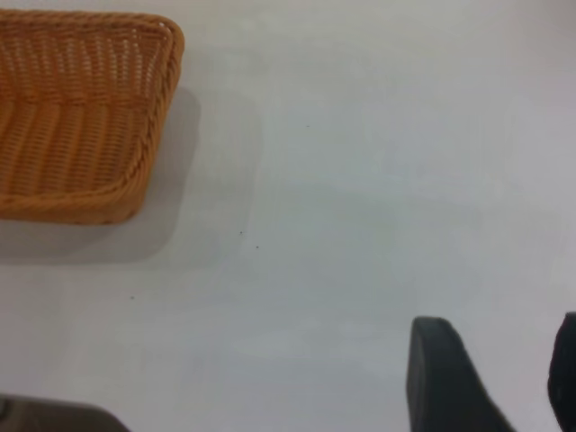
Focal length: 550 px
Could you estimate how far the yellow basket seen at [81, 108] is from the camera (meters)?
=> 0.529
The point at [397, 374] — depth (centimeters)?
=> 41.7
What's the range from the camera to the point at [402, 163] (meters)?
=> 0.521
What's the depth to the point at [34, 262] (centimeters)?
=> 45.7
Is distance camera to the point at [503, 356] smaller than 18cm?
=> No.
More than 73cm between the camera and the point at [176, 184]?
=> No.
